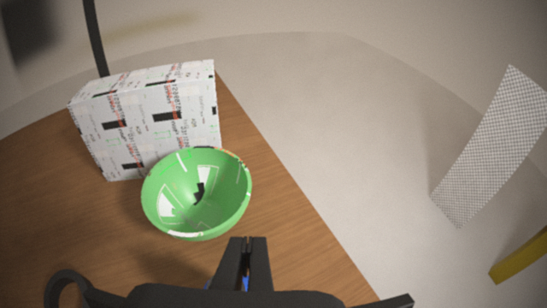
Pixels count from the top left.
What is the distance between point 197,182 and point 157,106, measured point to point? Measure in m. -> 0.136 metres
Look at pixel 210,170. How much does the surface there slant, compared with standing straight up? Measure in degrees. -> 29 degrees
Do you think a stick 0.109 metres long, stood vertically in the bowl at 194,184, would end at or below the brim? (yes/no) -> No
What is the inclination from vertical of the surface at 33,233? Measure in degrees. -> 90 degrees
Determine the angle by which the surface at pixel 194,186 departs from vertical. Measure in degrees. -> 38 degrees
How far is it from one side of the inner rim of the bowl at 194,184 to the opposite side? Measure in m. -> 0.142 metres
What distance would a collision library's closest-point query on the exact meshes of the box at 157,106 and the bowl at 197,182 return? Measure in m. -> 0.021 metres
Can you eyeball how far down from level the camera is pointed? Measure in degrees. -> 44 degrees
